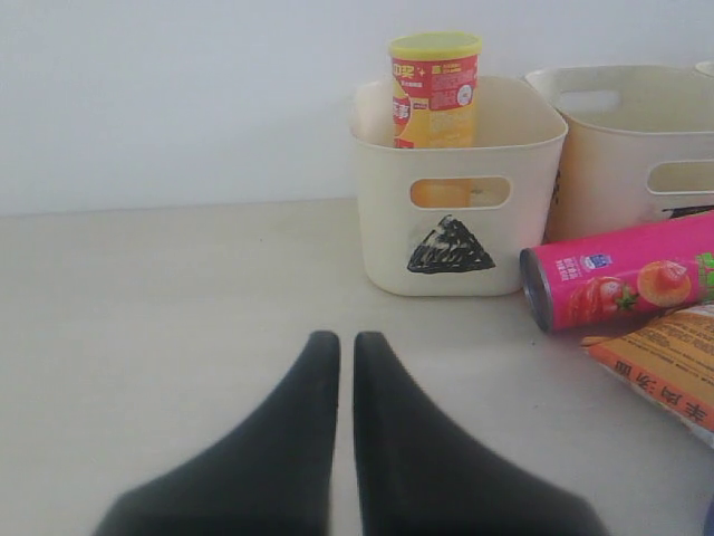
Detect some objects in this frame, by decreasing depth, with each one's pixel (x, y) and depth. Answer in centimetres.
- white plastic bin: [705, 67]; 60.7 cm
- white plastic bin: [638, 147]; 42.2 cm
- white plastic bin: [511, 168]; 41.3 cm
- red and yellow canister: [435, 74]; 39.6 cm
- pink cylindrical can: [666, 264]; 38.2 cm
- orange snack bag: [669, 361]; 33.7 cm

